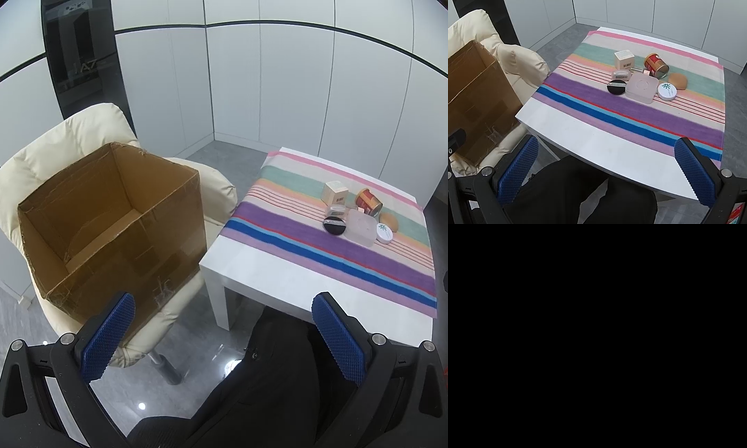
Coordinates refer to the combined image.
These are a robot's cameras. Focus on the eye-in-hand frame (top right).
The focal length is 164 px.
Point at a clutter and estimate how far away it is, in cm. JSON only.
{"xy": [642, 79], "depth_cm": 45.6}
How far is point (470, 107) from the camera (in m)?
0.297
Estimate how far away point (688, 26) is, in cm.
113.5
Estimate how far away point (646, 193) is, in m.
0.313
